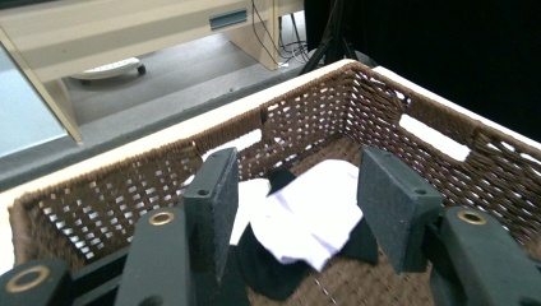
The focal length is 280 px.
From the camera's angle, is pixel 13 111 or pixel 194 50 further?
pixel 194 50

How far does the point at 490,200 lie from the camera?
28.4 centimetres

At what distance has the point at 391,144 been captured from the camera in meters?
0.364

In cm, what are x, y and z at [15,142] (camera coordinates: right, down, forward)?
(-113.4, -4.6, 122.5)

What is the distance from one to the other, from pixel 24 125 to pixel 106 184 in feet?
4.388

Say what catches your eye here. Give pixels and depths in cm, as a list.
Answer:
- pale sock (313, 217): 28.1 cm

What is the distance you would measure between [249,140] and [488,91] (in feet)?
3.778

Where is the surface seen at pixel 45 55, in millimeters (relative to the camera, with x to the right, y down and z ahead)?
(-911, -394, 1112)

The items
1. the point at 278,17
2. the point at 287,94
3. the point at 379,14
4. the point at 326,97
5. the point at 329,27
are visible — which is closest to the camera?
the point at 287,94

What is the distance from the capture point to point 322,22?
158.8cm

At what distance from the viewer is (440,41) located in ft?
3.724

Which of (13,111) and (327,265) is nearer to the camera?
(327,265)

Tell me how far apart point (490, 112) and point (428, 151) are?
1034 mm

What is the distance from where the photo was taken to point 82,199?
0.245m

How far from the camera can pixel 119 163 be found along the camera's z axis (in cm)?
25.0

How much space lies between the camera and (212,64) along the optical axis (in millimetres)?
1900

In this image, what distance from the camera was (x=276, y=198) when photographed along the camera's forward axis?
0.979ft

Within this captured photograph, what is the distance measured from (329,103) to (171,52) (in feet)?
6.465
